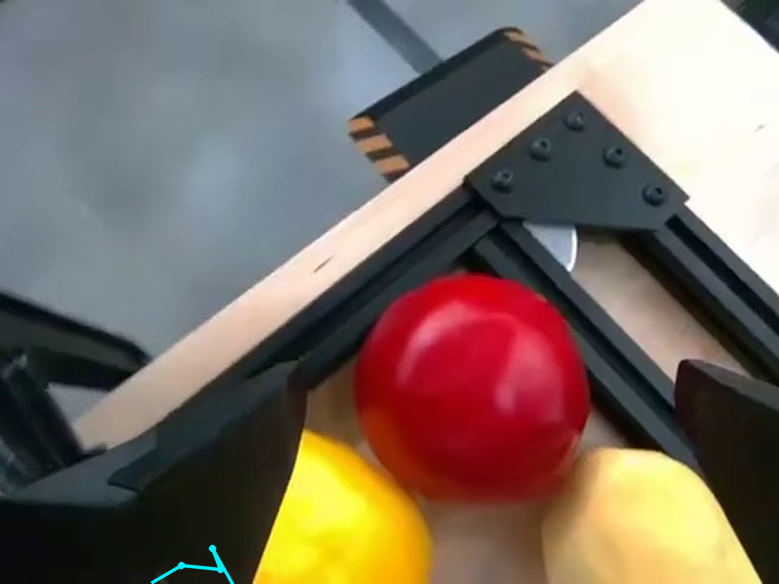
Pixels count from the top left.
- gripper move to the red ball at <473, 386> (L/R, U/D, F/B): 0 cm to the left, 2 cm down and 3 cm forward.
